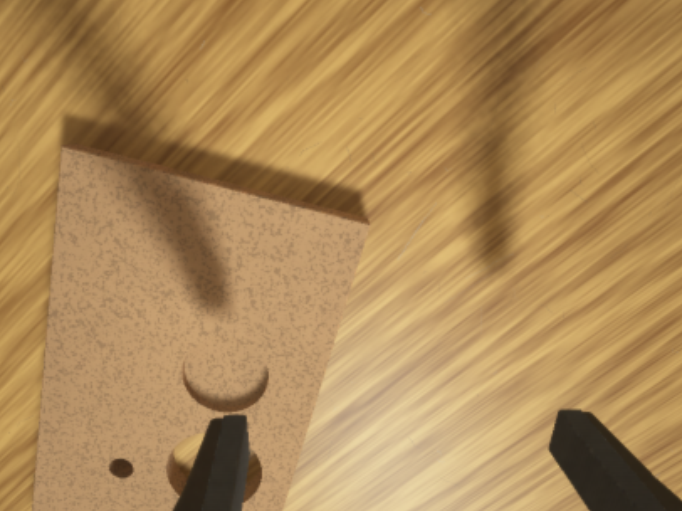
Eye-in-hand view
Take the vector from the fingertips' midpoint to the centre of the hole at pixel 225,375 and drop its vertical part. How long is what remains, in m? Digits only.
0.06
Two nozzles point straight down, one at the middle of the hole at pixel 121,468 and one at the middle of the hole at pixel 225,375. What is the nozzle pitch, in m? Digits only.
0.06
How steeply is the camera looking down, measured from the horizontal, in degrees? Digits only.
73
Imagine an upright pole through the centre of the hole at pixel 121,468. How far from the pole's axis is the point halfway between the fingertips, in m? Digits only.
0.11
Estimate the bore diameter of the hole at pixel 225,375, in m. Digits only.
0.03
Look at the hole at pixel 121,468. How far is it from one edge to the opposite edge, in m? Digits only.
0.01
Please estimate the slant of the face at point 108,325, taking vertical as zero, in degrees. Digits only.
90
